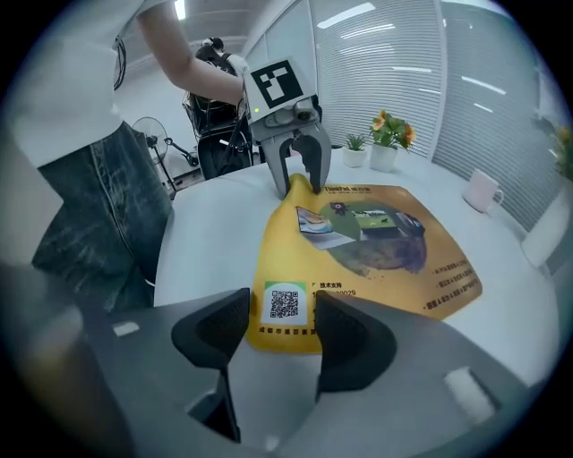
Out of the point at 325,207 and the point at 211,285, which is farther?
the point at 325,207

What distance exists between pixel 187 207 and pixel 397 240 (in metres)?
0.359

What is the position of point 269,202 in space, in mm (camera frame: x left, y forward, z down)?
(28, 222, -40)

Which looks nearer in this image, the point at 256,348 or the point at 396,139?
the point at 256,348

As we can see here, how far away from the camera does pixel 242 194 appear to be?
25.3 centimetres

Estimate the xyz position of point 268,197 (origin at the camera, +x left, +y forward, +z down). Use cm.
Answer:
(3.1, 23.5, -5.2)

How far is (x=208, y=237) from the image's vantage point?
0.174m

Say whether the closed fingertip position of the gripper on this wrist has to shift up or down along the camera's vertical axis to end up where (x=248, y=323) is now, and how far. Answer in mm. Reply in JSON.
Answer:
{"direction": "down", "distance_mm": 27}

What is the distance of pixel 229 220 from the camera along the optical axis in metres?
0.198

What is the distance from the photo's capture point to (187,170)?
2517mm

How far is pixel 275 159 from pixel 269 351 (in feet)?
0.717

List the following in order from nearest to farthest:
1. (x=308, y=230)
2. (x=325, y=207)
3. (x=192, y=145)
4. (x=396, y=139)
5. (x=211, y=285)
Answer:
1. (x=211, y=285)
2. (x=308, y=230)
3. (x=325, y=207)
4. (x=396, y=139)
5. (x=192, y=145)

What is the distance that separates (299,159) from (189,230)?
34.6cm

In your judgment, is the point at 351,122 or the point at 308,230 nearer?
the point at 308,230

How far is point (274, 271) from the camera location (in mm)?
127

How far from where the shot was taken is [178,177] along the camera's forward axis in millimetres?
2506

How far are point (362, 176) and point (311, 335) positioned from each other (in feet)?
1.035

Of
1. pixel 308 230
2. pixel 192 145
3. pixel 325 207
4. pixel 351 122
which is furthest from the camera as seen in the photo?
pixel 192 145

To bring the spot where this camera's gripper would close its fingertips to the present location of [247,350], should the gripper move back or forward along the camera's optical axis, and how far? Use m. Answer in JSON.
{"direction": "back", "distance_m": 0.028}

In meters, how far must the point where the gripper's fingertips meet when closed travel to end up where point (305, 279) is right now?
0.028

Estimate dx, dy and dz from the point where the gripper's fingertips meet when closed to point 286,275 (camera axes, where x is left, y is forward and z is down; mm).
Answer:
(-7, 17, -7)

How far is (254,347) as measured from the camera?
0.262 ft

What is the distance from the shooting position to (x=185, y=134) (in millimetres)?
2056

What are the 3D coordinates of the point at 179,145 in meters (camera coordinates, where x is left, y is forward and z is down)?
(2.181, 2.102, -1.670)

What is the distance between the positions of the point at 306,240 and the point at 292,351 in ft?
0.354

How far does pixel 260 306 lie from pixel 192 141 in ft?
11.054

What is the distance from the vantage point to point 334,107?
927 millimetres
